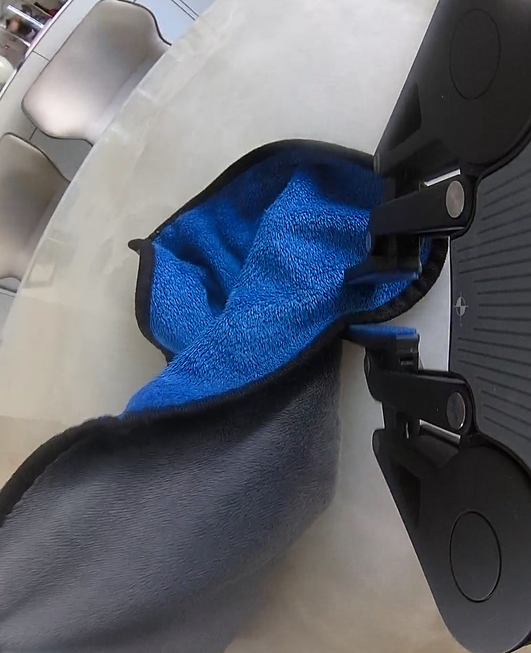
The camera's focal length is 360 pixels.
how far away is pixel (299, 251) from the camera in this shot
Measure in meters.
roughly 0.167 m
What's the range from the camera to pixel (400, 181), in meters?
roughly 0.082 m
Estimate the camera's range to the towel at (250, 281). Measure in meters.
roughly 0.172 m
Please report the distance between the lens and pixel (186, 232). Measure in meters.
roughly 0.213 m
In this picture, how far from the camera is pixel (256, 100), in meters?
roughly 0.251 m
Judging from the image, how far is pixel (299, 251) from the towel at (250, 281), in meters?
roughly 0.027 m
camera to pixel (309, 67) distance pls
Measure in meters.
roughly 0.225 m
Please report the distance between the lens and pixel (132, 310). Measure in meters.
roughly 0.280 m
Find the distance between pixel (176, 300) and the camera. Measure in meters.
roughly 0.189 m
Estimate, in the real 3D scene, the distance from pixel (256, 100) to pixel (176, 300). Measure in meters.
roughly 0.187 m
